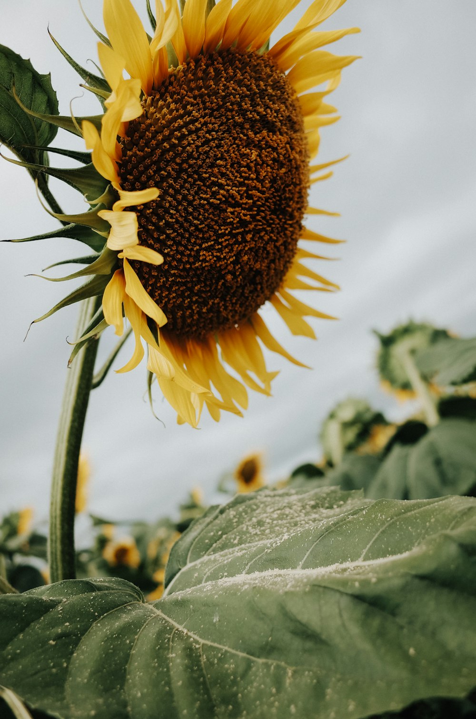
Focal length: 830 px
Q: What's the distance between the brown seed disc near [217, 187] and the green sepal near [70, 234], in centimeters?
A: 8.5
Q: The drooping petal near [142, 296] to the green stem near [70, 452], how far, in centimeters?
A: 10.7
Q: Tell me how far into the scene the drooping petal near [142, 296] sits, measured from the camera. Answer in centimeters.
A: 44.4
